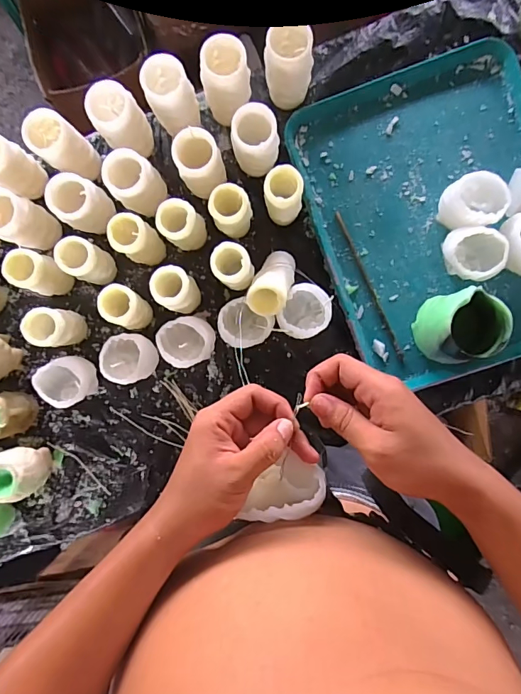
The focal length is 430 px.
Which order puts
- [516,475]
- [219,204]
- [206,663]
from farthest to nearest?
[516,475] → [219,204] → [206,663]

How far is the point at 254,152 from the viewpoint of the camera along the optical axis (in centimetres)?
55.5

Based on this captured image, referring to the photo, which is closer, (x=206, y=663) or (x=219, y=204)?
(x=206, y=663)

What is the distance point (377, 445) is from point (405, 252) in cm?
39.5

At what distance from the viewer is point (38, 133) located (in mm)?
572

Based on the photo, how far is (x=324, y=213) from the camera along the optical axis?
25.00 inches

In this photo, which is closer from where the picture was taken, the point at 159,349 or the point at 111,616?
the point at 111,616

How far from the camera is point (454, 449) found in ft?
1.013

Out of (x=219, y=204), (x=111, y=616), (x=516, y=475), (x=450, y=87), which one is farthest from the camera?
(x=516, y=475)

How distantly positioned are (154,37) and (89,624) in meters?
1.329

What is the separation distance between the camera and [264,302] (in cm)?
56.9

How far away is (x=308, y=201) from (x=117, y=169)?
0.267 m

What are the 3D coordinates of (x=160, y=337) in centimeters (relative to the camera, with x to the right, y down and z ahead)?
(-13.9, -1.3, 59.3)

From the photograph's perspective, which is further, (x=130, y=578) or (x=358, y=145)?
(x=358, y=145)

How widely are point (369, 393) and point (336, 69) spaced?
55.0 centimetres

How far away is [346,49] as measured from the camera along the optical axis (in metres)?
0.641

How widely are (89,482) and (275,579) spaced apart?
44.4cm

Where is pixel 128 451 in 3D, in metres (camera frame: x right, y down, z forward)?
(-0.198, 0.158, 0.644)

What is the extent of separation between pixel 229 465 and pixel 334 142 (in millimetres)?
524

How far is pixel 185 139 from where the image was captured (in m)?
0.543

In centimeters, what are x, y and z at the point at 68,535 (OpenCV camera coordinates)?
(-28.7, 28.2, 63.9)

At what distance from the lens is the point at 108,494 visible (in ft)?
2.104

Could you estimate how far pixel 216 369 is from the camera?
0.646m
